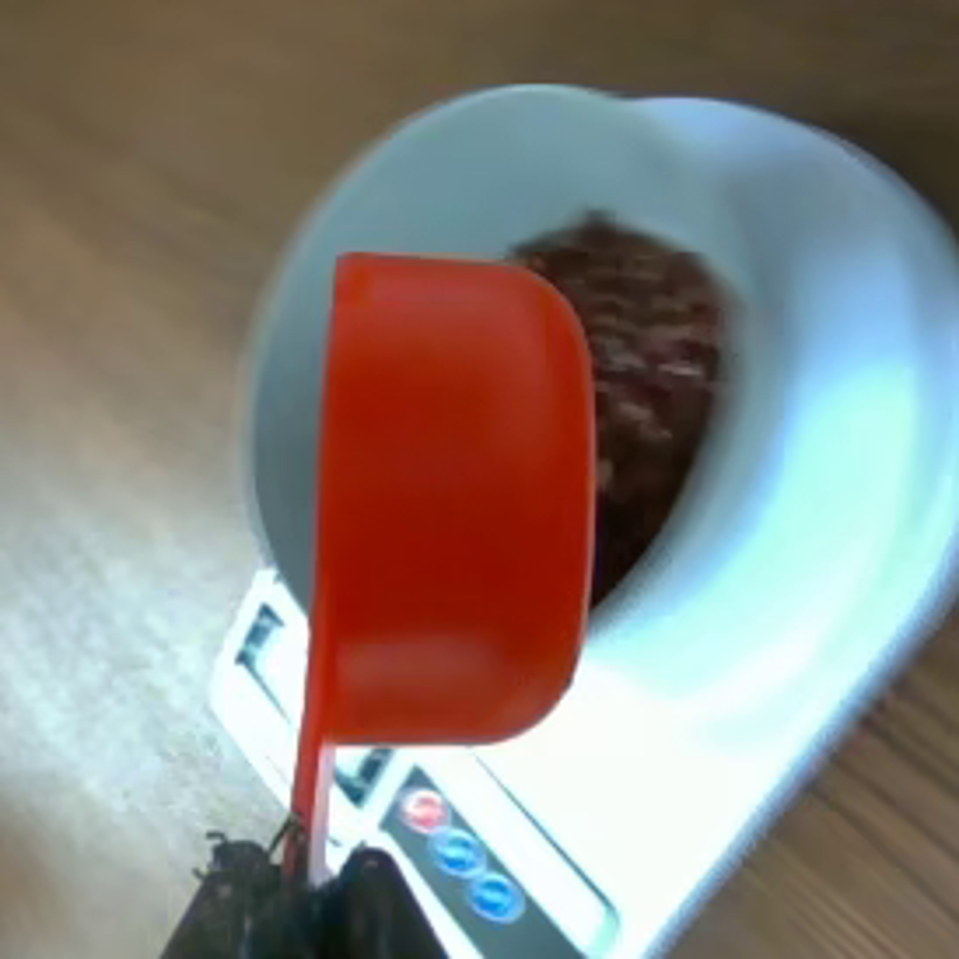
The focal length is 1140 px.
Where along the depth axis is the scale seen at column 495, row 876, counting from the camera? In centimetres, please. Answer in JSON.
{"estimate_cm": 27.7}

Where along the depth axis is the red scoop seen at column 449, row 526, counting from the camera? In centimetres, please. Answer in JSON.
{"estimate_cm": 10.1}

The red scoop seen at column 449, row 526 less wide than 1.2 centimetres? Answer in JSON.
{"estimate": false}

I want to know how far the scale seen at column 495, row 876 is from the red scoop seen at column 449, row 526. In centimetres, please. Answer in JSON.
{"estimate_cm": 20.0}

